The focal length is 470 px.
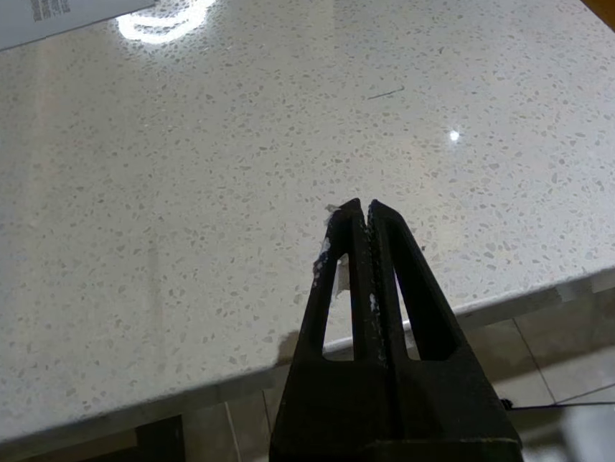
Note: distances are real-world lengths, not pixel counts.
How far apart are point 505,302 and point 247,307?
0.410 feet

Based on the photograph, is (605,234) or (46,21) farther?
(46,21)

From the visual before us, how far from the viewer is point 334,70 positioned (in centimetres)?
30.3

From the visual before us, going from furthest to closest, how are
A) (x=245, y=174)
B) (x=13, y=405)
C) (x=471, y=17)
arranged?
(x=471, y=17) → (x=245, y=174) → (x=13, y=405)

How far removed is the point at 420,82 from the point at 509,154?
0.244 ft

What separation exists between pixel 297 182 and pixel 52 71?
0.651 ft

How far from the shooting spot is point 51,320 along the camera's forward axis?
0.761 feet

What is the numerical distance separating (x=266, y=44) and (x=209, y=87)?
0.172 feet

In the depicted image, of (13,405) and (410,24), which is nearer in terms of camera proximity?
(13,405)

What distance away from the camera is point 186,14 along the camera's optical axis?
347mm

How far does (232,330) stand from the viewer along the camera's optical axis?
22.2 centimetres

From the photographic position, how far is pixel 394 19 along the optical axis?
32.4 centimetres

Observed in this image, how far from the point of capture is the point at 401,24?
32.1 centimetres

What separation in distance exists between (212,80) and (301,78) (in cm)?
5.9

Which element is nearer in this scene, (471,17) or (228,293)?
(228,293)

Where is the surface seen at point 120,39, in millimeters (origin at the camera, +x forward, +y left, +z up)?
(336, 134, 137)

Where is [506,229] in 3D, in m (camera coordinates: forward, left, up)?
(0.234, -0.103, 0.001)

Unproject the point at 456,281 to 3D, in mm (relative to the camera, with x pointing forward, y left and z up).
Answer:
(223, -73, -24)

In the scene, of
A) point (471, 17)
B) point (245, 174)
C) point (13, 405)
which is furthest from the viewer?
point (471, 17)

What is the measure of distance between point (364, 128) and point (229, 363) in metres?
0.154

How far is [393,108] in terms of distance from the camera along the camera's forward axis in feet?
0.924

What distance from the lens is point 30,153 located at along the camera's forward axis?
0.288 meters

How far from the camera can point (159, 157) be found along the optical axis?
0.278 m
